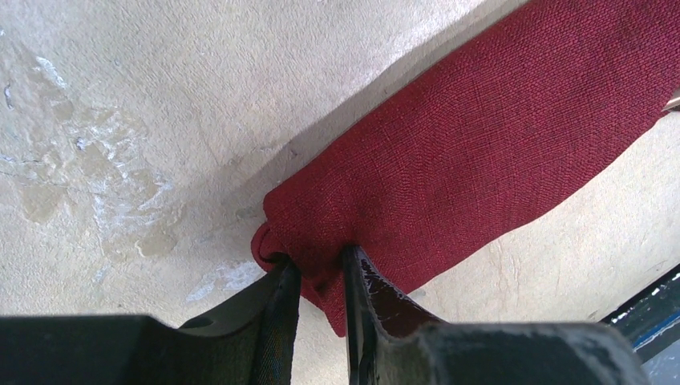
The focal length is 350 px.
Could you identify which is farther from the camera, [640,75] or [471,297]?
[471,297]

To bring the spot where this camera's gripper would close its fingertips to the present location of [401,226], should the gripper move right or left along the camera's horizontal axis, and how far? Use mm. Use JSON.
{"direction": "right", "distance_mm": 29}

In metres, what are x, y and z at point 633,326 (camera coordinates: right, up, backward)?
(0.252, -0.115, -0.299)

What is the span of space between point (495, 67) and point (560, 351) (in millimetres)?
110

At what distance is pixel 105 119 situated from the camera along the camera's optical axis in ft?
0.34

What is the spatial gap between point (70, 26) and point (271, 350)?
0.327 feet

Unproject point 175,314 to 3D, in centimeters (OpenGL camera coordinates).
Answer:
(-7.2, -5.1, -14.6)

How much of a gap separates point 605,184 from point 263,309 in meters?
0.21

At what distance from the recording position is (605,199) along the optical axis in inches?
8.01

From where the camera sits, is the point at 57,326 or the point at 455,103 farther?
the point at 455,103

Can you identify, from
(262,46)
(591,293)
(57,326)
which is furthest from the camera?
(591,293)

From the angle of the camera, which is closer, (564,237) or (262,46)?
(262,46)

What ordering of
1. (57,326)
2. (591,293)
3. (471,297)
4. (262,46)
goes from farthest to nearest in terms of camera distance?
(591,293), (471,297), (262,46), (57,326)

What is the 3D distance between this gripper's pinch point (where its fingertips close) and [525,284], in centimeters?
14.7

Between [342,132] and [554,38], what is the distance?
3.11 inches

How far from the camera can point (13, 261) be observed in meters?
0.12

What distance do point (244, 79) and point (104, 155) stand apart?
50 millimetres

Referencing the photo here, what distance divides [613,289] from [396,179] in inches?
9.69

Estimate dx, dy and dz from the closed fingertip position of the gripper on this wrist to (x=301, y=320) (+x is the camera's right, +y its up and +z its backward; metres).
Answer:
(-0.014, -0.037, -0.023)

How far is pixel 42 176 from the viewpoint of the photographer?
0.346ft

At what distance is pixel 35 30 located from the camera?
89mm

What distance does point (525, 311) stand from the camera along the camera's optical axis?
0.776ft

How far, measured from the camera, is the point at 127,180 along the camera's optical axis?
4.49 inches

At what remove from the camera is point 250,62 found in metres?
0.11

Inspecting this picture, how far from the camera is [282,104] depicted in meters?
0.12

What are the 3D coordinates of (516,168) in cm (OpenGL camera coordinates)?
(6.3, 1.0, -12.7)

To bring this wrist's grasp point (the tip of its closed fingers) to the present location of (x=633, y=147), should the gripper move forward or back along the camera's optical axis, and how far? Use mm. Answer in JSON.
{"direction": "forward", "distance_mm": 41}
